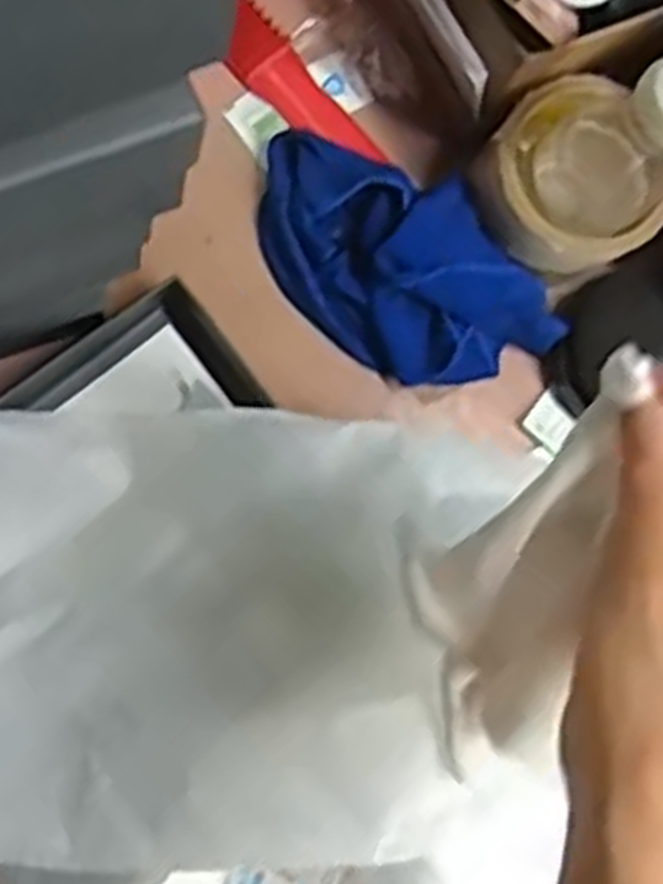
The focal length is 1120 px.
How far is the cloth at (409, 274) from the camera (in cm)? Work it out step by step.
Edges: (270, 141), (500, 371)
True size ≈ 17.0 cm
Size in pixels = √((500 − 270)² + (371 − 141)²) = 325 px
Depth = focal length × true size / size in pixels = 1120 × 17.0 / 325 = 58.6 cm
